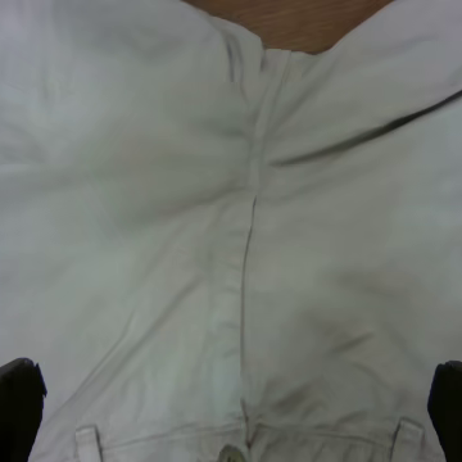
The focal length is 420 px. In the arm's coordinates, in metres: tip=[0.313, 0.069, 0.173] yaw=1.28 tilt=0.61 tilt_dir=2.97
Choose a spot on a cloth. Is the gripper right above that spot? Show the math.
Cloth: pixel (230, 223)
Where the gripper would land: (261, 332)
Error right in the image ≈ -0.021 m
Error up in the image ≈ 0.073 m
Image right, in the arm's axes = (cos(yaw), sin(yaw)) = (cos(1.28), sin(1.28)) = (0.287, 0.958)
Image up, in the arm's axes = (-sin(yaw), cos(yaw)) = (-0.958, 0.287)
Move = error right * image right + error up * image up = -0.021 * (0.287, 0.958) + 0.073 * (-0.958, 0.287) = (-0.076, 0.001) m
Goal = tip + move = (0.313, 0.069) + (-0.076, 0.001) = (0.237, 0.070) m
Distance to move = sqrt((-0.076)^2 + 0.001^2) = 0.076 m
Lined up (within 0.02 m)? 0.076 >= 0.02, so no
